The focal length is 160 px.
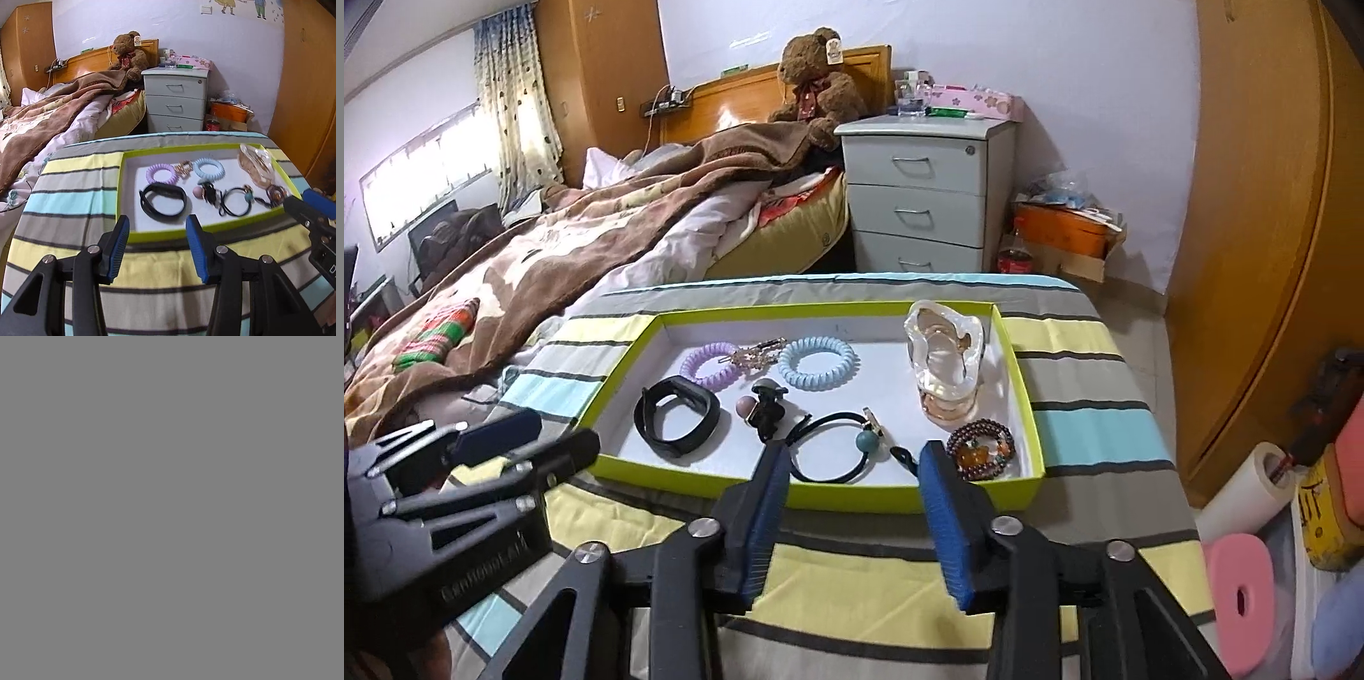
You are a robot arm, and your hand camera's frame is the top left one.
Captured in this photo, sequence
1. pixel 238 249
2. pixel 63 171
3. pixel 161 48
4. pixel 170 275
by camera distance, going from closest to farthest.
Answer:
pixel 170 275
pixel 238 249
pixel 63 171
pixel 161 48

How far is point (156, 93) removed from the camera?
3.075 ft

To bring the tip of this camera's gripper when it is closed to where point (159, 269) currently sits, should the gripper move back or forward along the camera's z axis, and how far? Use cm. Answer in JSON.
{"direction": "forward", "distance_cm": 2.5}

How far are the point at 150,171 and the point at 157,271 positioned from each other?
159 mm

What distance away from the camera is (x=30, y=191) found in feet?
1.141

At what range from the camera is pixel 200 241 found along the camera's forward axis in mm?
85

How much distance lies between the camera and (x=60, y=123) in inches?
23.94

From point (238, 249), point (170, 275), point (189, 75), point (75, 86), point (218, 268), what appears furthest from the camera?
point (75, 86)

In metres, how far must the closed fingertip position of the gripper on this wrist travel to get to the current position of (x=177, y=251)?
0.074

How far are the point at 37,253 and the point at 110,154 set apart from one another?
0.769 feet

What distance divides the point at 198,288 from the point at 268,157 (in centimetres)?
23.7

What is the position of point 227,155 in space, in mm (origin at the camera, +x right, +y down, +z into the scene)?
(118, -25, 299)

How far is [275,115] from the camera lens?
3.579ft

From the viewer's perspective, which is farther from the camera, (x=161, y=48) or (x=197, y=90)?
(x=161, y=48)

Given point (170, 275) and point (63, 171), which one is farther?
point (63, 171)

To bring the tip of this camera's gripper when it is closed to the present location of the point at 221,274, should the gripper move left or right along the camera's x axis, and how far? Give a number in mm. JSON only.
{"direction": "right", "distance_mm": 35}

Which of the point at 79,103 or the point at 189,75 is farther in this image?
the point at 189,75

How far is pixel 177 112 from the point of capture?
0.995 metres

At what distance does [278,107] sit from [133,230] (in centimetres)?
139.1

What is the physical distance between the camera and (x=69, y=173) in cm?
27.1

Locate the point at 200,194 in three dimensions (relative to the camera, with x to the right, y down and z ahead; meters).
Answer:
(0.047, 0.037, 0.223)

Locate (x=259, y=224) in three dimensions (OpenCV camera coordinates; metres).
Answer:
(0.137, 0.079, 0.194)

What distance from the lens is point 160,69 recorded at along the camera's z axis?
917 mm

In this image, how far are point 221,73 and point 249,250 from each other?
4.451 ft

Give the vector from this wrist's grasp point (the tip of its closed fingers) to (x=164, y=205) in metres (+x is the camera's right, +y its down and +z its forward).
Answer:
(0.005, 0.010, 0.091)

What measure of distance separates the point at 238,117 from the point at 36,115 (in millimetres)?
1500

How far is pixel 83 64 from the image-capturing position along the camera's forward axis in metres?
1.290
